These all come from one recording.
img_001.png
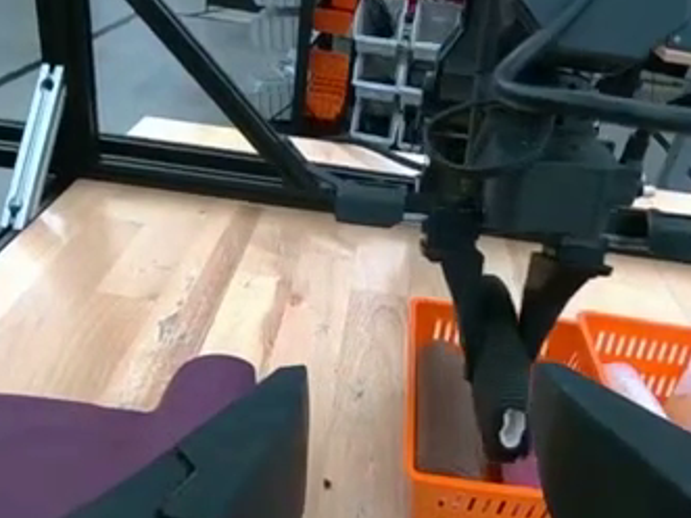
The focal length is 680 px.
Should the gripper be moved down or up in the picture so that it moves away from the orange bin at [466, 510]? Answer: Up.
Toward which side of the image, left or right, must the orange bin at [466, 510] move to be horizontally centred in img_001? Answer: Left.
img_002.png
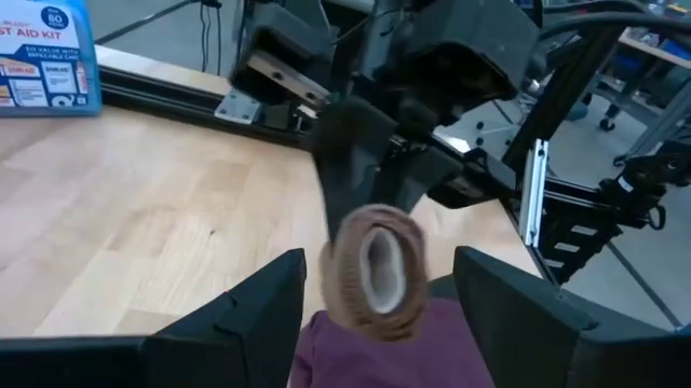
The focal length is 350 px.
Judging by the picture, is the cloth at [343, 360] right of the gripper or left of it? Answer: Left.
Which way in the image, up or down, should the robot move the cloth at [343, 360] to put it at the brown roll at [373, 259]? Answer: Up.
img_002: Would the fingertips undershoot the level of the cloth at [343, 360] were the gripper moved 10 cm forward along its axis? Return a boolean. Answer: False
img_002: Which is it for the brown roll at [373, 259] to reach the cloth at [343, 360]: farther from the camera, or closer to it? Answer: Farther.
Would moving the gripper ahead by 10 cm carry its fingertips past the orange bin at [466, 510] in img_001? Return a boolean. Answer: False
